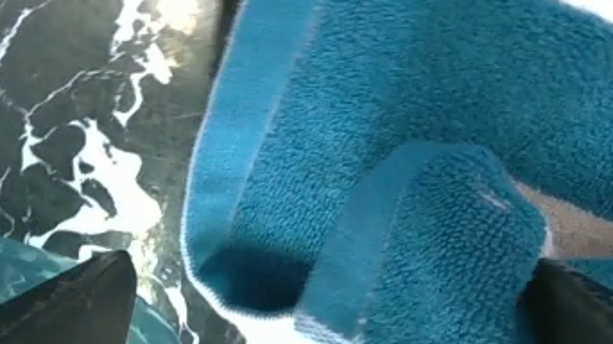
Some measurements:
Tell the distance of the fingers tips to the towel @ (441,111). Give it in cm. 4.6 cm
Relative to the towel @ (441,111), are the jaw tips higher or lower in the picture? lower
